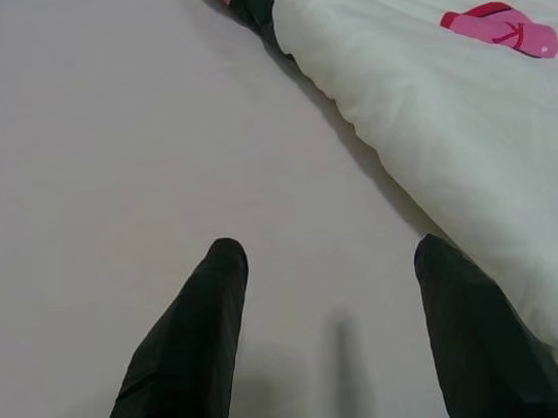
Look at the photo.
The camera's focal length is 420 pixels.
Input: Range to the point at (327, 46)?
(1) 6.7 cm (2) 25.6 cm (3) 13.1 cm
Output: 2
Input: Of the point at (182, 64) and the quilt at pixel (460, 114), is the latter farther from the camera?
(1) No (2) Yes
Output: 1
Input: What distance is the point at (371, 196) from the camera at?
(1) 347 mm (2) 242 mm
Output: 2
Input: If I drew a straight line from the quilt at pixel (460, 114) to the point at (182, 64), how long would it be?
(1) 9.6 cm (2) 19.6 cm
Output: 2
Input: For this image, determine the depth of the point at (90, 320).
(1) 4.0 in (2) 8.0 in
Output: 2
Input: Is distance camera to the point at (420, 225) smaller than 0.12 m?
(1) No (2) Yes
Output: 1
